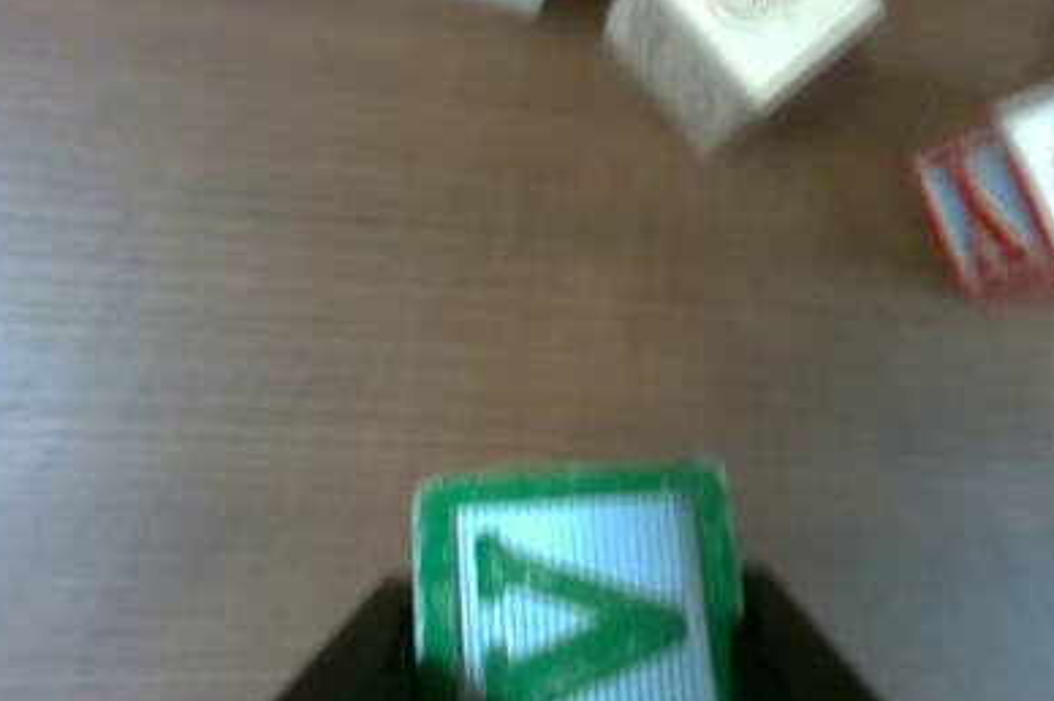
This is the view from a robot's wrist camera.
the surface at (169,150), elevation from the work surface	0 mm
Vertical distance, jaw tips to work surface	55 mm
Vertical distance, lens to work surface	152 mm
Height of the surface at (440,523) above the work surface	65 mm
